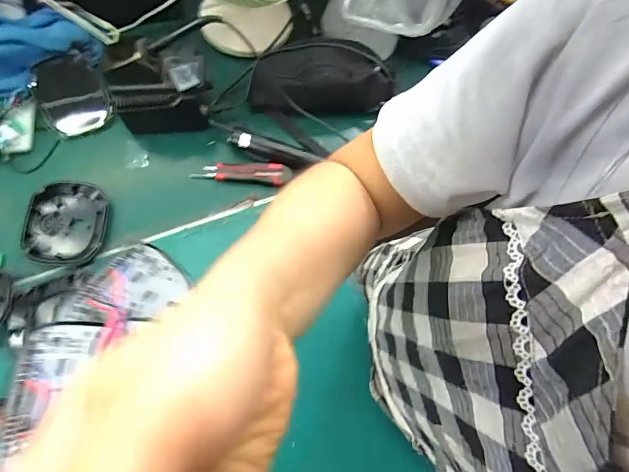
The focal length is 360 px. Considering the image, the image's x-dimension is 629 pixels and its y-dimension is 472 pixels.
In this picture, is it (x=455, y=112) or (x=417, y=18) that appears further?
(x=417, y=18)

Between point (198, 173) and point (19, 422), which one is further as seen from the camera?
point (198, 173)

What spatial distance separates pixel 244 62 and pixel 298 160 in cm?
26.5

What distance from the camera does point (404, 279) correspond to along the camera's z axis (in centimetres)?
37.1

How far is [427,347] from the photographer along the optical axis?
1.052 ft

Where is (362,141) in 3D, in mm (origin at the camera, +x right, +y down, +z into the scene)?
(39, -79, 304)

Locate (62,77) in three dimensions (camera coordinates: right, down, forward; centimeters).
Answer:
(-47.0, -29.4, 64.9)

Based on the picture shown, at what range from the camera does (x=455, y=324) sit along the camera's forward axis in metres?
0.272

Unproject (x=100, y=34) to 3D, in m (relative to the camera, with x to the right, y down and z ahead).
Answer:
(-0.421, -0.395, 0.688)

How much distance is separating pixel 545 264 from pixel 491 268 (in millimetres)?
36

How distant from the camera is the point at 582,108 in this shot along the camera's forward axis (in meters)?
0.181

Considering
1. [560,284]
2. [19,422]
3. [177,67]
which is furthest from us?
[177,67]

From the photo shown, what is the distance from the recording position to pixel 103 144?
640 mm

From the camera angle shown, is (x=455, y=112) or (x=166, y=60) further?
(x=166, y=60)

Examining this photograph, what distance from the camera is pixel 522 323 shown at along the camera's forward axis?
0.737 feet

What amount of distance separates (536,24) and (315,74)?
523mm

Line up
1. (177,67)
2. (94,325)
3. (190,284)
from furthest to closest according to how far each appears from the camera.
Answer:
(177,67), (190,284), (94,325)

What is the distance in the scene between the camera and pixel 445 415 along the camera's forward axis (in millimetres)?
328

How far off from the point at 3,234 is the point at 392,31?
0.786 metres

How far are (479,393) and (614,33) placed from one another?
0.228 metres

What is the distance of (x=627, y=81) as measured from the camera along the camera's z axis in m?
0.170

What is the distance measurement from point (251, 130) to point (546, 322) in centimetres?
57.1

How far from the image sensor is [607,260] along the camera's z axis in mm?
188
